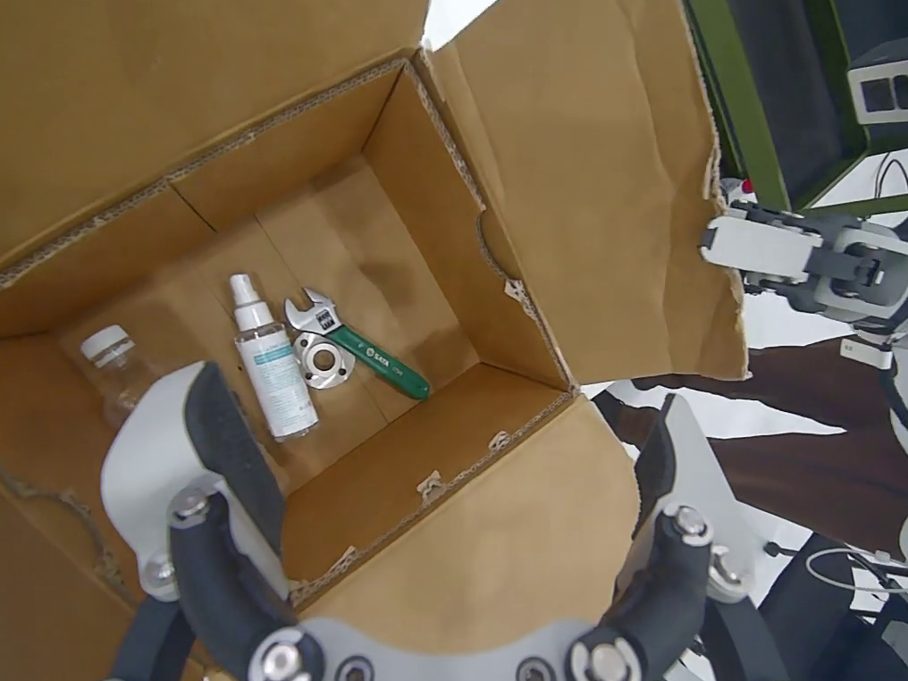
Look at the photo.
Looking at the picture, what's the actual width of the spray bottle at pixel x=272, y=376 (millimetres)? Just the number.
41
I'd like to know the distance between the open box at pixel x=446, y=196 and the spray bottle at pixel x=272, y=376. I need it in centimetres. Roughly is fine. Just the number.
19
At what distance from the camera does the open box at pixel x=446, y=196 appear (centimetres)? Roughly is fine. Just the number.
29
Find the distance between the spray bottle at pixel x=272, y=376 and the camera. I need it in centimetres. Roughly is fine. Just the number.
34
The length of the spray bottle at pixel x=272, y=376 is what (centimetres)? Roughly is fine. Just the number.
14
